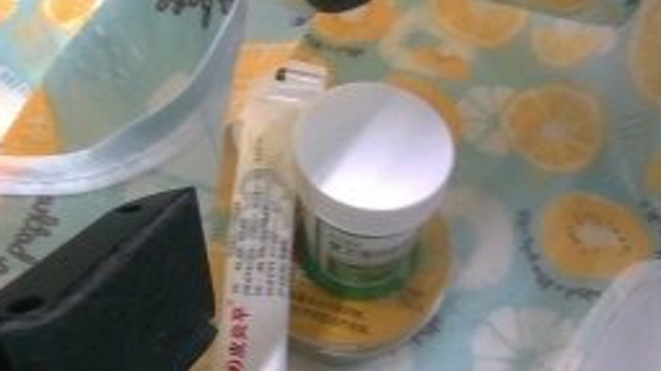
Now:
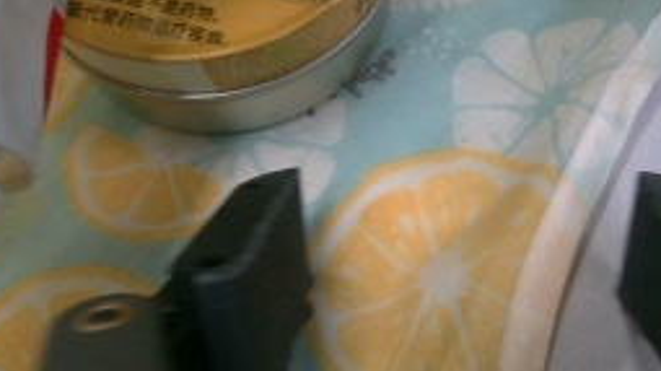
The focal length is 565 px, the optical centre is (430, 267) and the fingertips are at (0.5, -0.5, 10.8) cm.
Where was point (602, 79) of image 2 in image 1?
[556, 354]
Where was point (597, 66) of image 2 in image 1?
[553, 344]
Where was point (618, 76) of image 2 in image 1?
[564, 354]
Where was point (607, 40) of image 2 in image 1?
[559, 326]
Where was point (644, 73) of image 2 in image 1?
[577, 354]
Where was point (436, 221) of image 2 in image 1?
out of view
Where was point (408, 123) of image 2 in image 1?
[447, 364]
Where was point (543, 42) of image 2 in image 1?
[522, 318]
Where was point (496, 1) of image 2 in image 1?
[497, 288]
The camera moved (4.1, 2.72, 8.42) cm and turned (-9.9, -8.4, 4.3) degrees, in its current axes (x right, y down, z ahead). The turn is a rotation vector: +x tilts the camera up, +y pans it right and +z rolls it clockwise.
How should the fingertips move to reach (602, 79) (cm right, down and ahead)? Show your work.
Match in image 1: (556, 354)
Lens distortion: small
Without the rotation = (556, 354) rotated by (9.9, 8.4, -4.3) degrees = (648, 244)
Parallax in y = 244 − 79 = 165 px
Pixels from centre = 244 − 267 = -23 px
Depth = (focal length × move down − pixels from centre × move ahead) / parallax = (565 × 2.72 − (-23) × 8.42) / 165 = (1536.8 − (-193.66)) / 165 = 1730.46 / 165 = 10.5 cm
Right of the camera = (x − centre x) × depth / focal length = (602 − 430) × 10.5 / 565 = 3.2 cm
Down from the camera = (y − centre y) × depth / focal length = (79 − 267) × 10.5 / 565 = -3.5 cm
Offset = (right, down, depth) − fingertips = (3.2, -3.5, 10.5) − (0.5, -0.5, 10.8) = (2.7, -3.0, -0.3) cm
Between the fingers? no
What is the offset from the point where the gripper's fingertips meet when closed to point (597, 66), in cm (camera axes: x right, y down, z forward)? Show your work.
Match in image 1: (553, 344)
Lens distortion: small
Without the rotation = (553, 344) rotated by (9.9, 8.4, -4.3) degrees = (644, 234)
Parallax in y = 234 − 66 = 168 px
Pixels from centre = 234 − 267 = -33 px
Depth = (focal length × move down − pixels from centre × move ahead) / parallax = (565 × 2.72 − (-33) × 8.42) / 168 = (1536.8 − (-277.86)) / 168 = 1814.66 / 168 = 10.8 cm
Right of the camera = (x − centre x) × depth / focal length = (597 − 430) × 10.8 / 565 = 3.2 cm
Down from the camera = (y − centre y) × depth / focal length = (66 − 267) × 10.8 / 565 = -3.8 cm
Offset = (right, down, depth) − fingertips = (3.2, -3.8, 10.8) − (0.5, -0.5, 10.8) = (2.7, -3.3, 0.0) cm
Between the fingers? no
